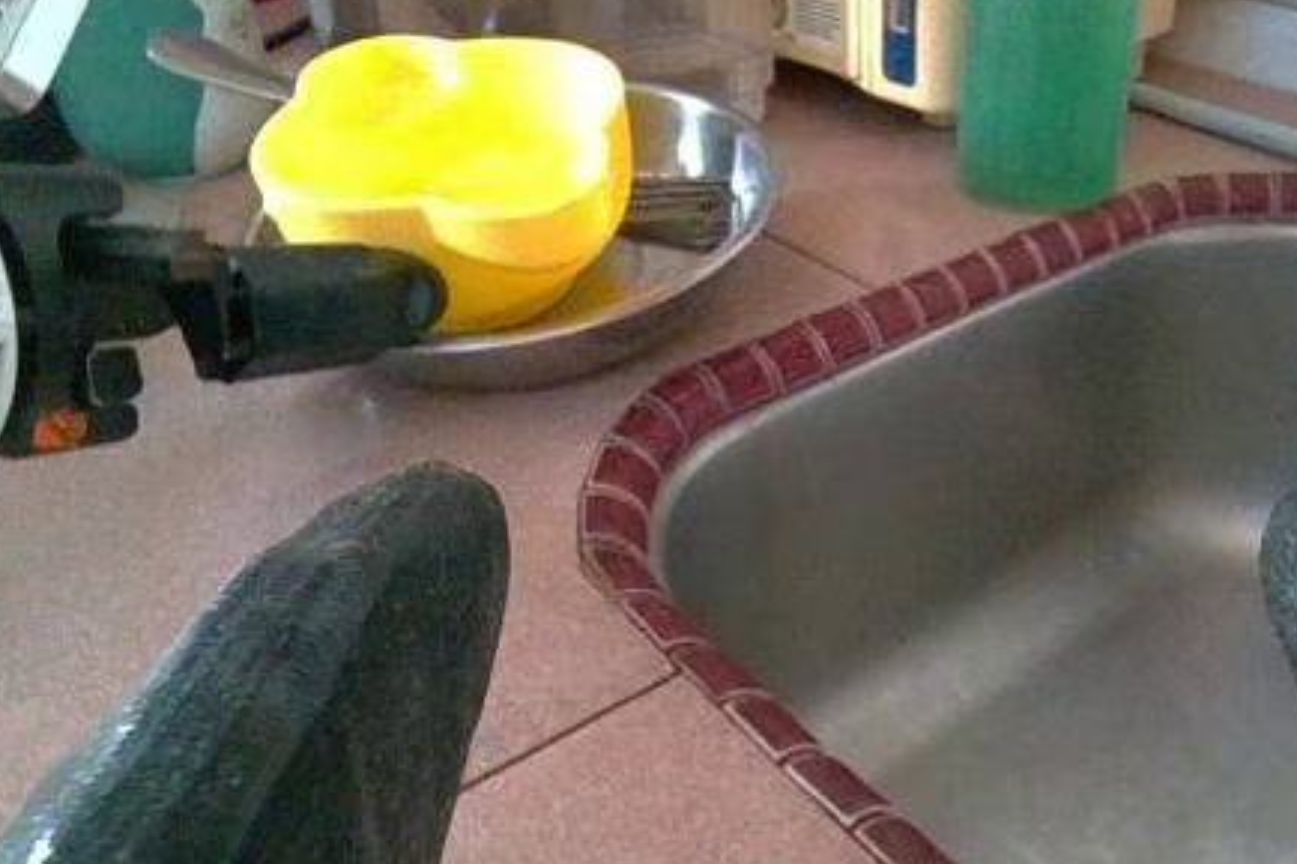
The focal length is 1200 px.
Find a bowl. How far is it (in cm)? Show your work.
Location: (452, 156)
Endpoints: (255, 185), (632, 185)
Size in the image = 632 - 255 = 377 px
Physical size: about 10.0 cm
Distance from the camera = focal length * physical size / size in the image = 1200 * 10.0 / 377 = 31.8 cm
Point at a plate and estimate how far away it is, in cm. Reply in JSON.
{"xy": [685, 231], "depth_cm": 35.8}
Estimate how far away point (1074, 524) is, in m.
0.47
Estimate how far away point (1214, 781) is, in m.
0.41
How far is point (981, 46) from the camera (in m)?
0.41
